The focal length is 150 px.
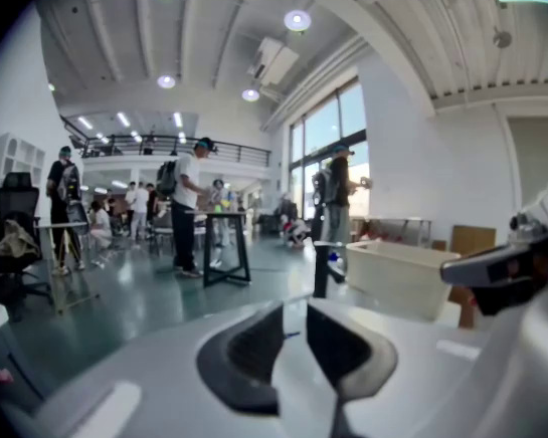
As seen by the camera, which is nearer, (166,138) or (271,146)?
(166,138)

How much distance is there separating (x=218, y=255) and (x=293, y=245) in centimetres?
163.2

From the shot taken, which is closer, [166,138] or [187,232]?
[187,232]

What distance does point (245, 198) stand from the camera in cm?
745.6

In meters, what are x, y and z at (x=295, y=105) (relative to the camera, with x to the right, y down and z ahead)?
(0.645, -3.990, 4.611)

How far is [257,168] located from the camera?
6.12m

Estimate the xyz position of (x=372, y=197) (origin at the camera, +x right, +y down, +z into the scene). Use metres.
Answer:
(1.751, -0.409, 2.360)

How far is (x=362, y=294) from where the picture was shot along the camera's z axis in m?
0.41

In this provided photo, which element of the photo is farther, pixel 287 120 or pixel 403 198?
pixel 287 120

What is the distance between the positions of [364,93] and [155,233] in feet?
16.02

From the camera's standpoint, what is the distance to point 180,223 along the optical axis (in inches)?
64.00

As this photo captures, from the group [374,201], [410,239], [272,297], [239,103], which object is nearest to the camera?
[272,297]

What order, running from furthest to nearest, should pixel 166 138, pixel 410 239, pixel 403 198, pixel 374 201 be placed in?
pixel 166 138, pixel 374 201, pixel 403 198, pixel 410 239

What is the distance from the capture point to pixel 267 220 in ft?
19.18

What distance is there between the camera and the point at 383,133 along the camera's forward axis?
82.35 inches

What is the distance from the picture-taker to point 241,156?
6.03 metres

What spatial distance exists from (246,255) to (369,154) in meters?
2.74

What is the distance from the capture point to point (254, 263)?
86.14 inches

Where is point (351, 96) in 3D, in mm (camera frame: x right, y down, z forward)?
(1854, -3147, 2946)

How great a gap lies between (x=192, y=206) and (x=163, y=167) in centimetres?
63.0

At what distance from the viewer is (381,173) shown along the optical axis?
2.19 metres

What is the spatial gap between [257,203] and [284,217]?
233.9cm

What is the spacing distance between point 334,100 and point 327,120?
605mm
